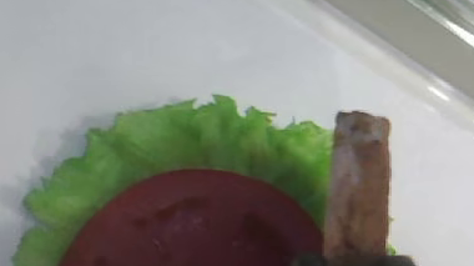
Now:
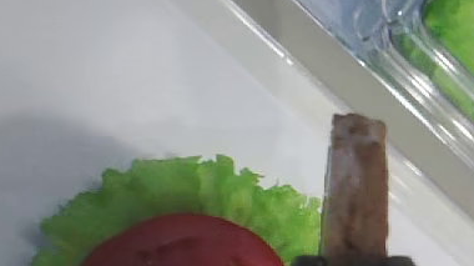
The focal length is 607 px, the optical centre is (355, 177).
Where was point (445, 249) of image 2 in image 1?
out of view
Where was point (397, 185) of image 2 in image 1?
[422, 107]
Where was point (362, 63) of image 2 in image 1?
out of view
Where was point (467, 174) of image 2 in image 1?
out of view
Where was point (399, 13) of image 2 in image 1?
out of view
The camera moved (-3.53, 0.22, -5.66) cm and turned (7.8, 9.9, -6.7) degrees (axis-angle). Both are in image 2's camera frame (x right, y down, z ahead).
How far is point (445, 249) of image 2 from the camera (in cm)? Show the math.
Same point in image 1: out of view, so can't triangulate
Depth by eye ≈ 31.4 cm
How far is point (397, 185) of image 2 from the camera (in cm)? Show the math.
Same point in image 1: (422, 107)
Lens distortion: small
With the camera's turn undone = (422, 107) rotated by (-7.8, -9.9, 6.7) degrees = (320, 192)
Disparity in x = 320 - 397 = -77 px
Pixels from centre = 320 - 355 = -35 px
Depth = (focal length * move right - pixels from centre * move ahead) / disparity = (607 * (-3.53) - (-35) * (-5.66)) / (-77) = (-2142.71 - 198.1) / (-77) = -2340.81 / (-77) = 30.4 cm
